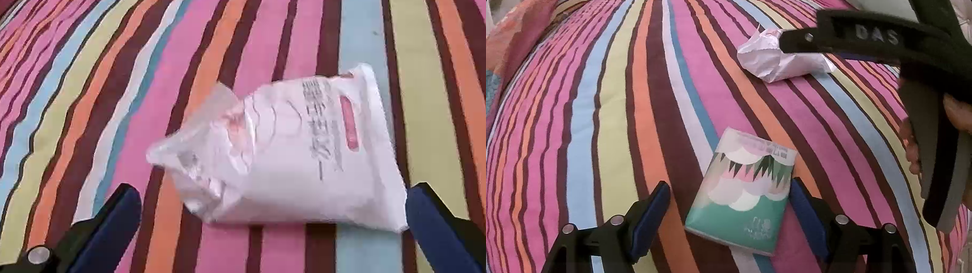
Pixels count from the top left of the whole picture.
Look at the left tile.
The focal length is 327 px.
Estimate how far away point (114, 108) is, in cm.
21.7
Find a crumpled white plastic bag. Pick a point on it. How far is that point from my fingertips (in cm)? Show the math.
Where the fingertips would meet: at (278, 184), depth ≈ 12.9 cm
Crumpled white plastic bag: at (291, 161), depth ≈ 13.6 cm
Forward = object depth − fingertip depth = 13.6 − 12.9 = 0.7 cm
Right of the fingertips ≈ 0.5 cm
Down from the fingertips ≈ -0.8 cm
Straight-line distance = √(forward² + right² + down²) = √(0.7² + 0.5² + (-0.8)²) = 1.2 cm
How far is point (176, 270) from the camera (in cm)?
13.9
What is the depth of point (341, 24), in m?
0.233
